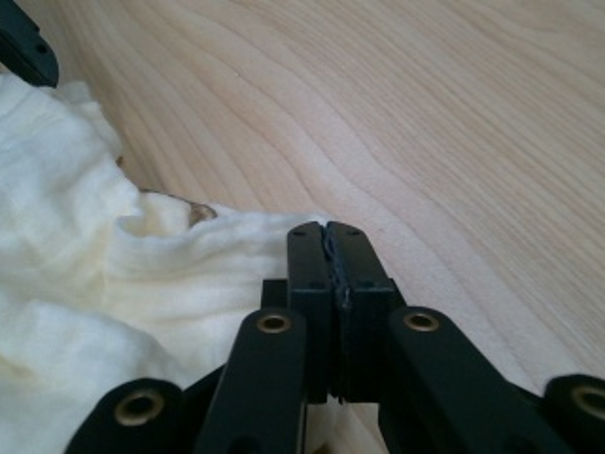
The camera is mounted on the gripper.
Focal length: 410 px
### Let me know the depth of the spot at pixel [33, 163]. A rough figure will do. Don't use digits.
Ninety-three millimetres

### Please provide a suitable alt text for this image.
A black gripper with its jaws together beside a rumpled cream cloth on a pale wood-grain surface.

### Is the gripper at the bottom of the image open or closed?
It is closed.

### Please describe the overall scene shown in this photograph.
A black gripper with its jaws together extends from the bottom of the view over a light wood-grain surface. A crumpled cream-coloured cloth lies on the left, with a small brown patch visible near its upper edge. Part of another black object appears in the upper left corner.

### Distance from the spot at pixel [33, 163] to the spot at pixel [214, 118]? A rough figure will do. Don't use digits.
Seventy-eight millimetres

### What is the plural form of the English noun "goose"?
The plural form of "goose" is "geese".

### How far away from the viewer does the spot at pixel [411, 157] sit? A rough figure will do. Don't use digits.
One hundred forty-six millimetres

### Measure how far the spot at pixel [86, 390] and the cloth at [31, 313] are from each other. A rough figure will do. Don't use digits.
Twenty millimetres

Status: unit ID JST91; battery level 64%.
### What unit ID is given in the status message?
JST91

